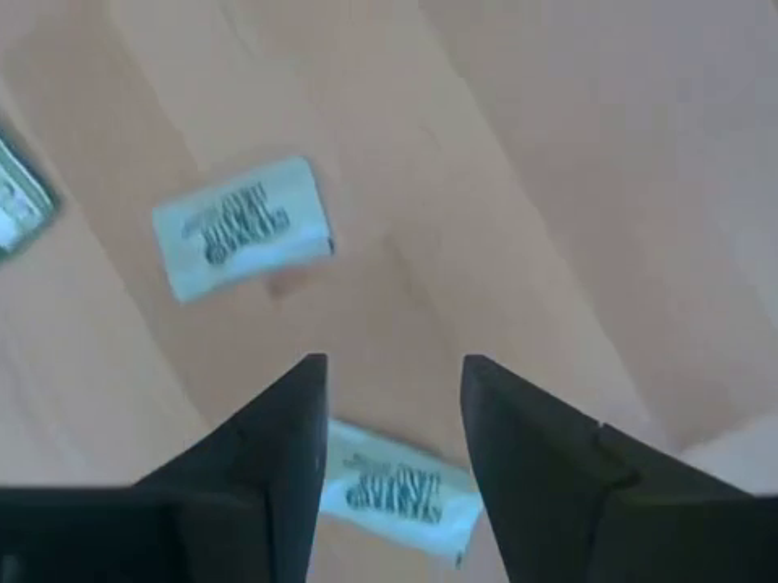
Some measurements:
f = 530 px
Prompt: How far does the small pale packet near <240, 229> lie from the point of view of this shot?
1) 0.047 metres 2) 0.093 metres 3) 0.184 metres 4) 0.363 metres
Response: 3

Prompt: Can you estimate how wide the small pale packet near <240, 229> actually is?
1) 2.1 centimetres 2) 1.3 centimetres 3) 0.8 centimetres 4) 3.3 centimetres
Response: 4

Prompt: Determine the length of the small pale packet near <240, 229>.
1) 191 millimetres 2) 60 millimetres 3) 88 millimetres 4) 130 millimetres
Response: 2

